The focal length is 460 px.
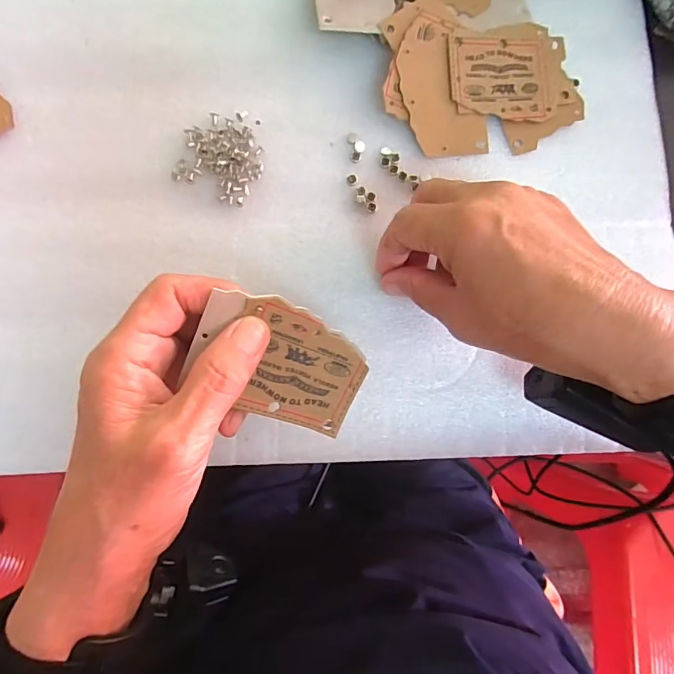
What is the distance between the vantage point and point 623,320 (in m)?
0.175

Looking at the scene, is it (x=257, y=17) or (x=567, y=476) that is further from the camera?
(x=567, y=476)

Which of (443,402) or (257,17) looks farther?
(257,17)

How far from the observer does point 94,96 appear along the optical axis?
284 millimetres

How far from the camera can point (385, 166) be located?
286 millimetres

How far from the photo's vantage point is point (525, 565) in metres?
0.381

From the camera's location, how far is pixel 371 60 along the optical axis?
0.959 ft

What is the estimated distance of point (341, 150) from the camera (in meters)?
0.288

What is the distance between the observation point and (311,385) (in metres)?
0.225

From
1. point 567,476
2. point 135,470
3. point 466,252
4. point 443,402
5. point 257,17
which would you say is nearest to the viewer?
point 135,470

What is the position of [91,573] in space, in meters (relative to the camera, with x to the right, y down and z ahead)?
(-0.092, 0.088, 0.171)

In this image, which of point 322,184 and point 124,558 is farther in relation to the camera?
point 322,184

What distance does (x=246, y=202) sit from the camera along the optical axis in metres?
0.279

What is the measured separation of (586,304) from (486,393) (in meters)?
0.103

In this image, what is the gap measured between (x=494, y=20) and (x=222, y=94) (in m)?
0.184

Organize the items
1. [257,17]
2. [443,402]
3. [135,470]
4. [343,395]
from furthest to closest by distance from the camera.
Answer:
[257,17], [443,402], [343,395], [135,470]

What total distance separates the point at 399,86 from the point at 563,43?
0.383 ft

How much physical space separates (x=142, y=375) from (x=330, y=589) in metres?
0.199

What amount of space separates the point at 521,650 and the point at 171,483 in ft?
0.768

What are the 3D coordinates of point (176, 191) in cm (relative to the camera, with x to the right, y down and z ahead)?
(-9.7, -8.8, 27.7)

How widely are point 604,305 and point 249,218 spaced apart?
19.6cm

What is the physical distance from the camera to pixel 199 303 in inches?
7.82

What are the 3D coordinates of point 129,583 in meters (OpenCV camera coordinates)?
(-0.086, 0.102, 0.190)
